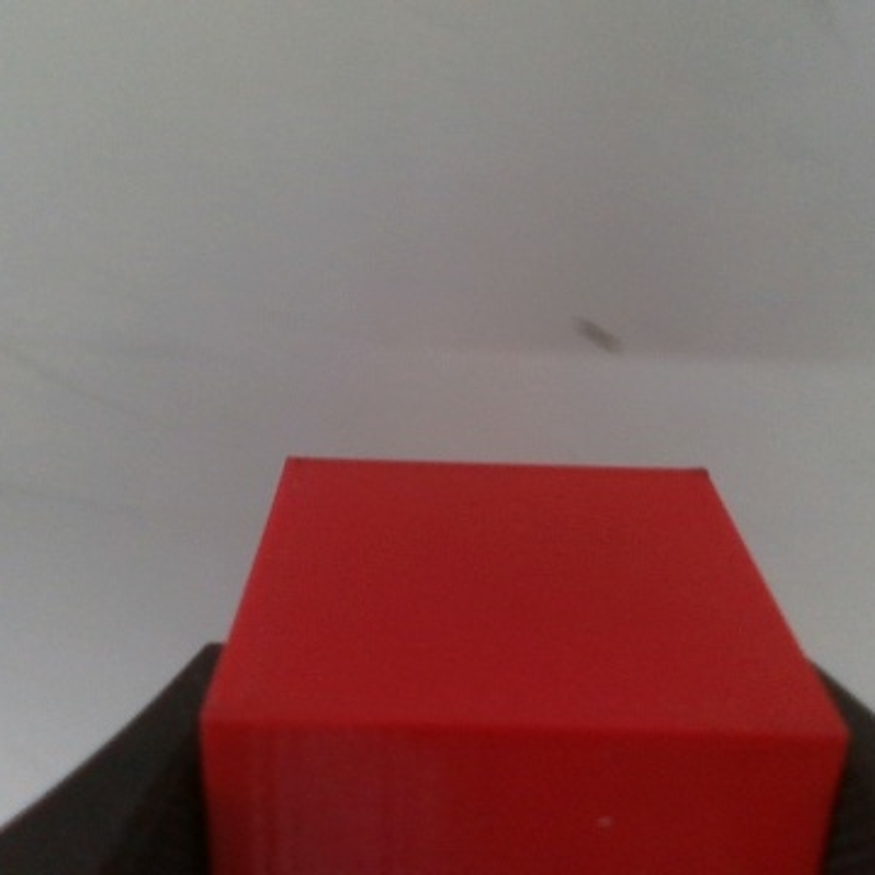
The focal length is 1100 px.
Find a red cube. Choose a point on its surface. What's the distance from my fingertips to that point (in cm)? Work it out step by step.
Where the fingertips would meet: at (495, 729), depth ~ 11.9 cm
Red cube: at (514, 669), depth ~ 10.1 cm
Ahead = object depth - fingertip depth = 10.1 - 11.9 = -1.8 cm
Right of the fingertips ~ 0.1 cm
Down from the fingertips ~ -1.0 cm
Distance = sqrt(ahead**2 + right**2 + down**2) = sqrt((-1.8)**2 + 0.1**2 + (-1.0)**2) = 2.1 cm
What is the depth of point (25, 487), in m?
0.192
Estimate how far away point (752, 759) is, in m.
0.097
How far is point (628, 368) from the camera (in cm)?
18.8
